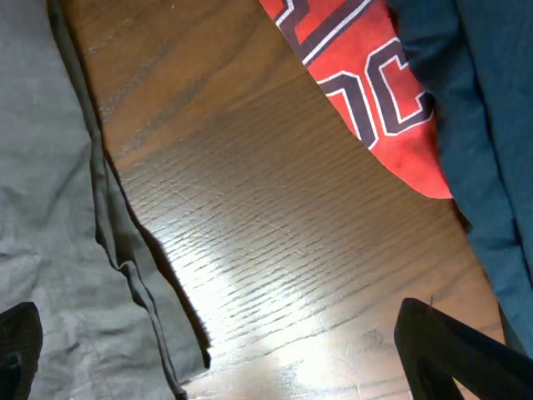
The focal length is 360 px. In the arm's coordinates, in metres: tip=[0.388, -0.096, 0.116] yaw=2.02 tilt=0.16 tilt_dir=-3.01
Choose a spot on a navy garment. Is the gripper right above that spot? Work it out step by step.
Navy garment: at (489, 49)
Where the gripper would land: (206, 198)
Gap right in the picture ≈ 0.122 m
Gap up in the picture ≈ 0.080 m
Picture right, in the arm's axes = (cos(yaw), sin(yaw)) = (cos(2.02), sin(2.02)) = (-0.434, 0.901)
Picture up, in the arm's axes = (-sin(yaw), cos(yaw)) = (-0.901, -0.434)
Move = gap right × picture right + gap up × picture up = 0.122 × (-0.434, 0.901) + 0.080 × (-0.901, -0.434) = (-0.125, 0.075) m
Goal = tip + move = (0.388, -0.096) + (-0.125, 0.075) = (0.263, -0.021) m
Length of the move = √((-0.125)² + 0.075²) = 0.146 m
Lined up (within 0.02 m)? 0.146 ≥ 0.02, so no
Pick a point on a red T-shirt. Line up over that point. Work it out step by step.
Red T-shirt: at (338, 31)
Where the gripper would land: (206, 198)
Gap right in the picture ≈ 0.065 m
Gap up in the picture ≈ 0.091 m
Picture right, in the arm's axes = (cos(yaw), sin(yaw)) = (cos(2.02), sin(2.02)) = (-0.434, 0.901)
Picture up, in the arm's axes = (-sin(yaw), cos(yaw)) = (-0.901, -0.434)
Move = gap right × picture right + gap up × picture up = 0.065 × (-0.434, 0.901) + 0.091 × (-0.901, -0.434) = (-0.110, 0.019) m
Goal = tip + move = (0.388, -0.096) + (-0.110, 0.019) = (0.278, -0.077) m
Length of the move = √((-0.110)² + 0.019²) = 0.112 m
Lined up already (within 0.02 m)? 0.112 ≥ 0.02, so no
